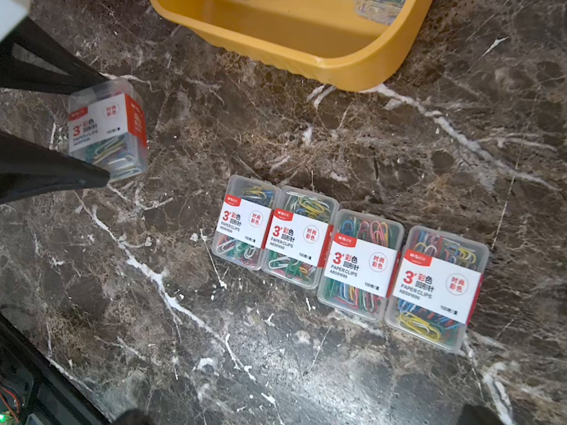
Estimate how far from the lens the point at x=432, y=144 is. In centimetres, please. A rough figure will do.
25 cm
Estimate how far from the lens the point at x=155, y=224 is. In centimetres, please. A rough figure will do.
37 cm
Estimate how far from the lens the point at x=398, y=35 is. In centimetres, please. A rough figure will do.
21 cm
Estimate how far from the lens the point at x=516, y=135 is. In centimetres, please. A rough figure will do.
22 cm
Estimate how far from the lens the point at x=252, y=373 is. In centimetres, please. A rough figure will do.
30 cm
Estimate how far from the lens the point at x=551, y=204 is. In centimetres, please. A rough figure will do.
21 cm
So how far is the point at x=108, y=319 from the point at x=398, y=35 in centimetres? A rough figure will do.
39 cm
